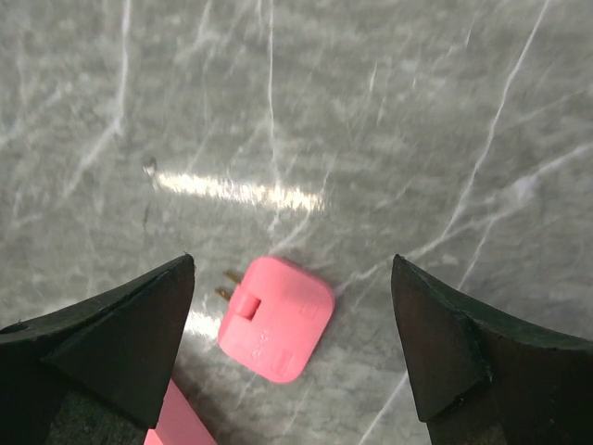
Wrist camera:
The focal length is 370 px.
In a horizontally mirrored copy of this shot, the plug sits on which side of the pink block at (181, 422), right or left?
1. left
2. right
1.
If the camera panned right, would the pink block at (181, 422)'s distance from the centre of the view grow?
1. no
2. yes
2.
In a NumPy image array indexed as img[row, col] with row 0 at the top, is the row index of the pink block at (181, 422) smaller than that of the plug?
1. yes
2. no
2.
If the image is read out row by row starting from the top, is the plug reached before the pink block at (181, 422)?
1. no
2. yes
2.
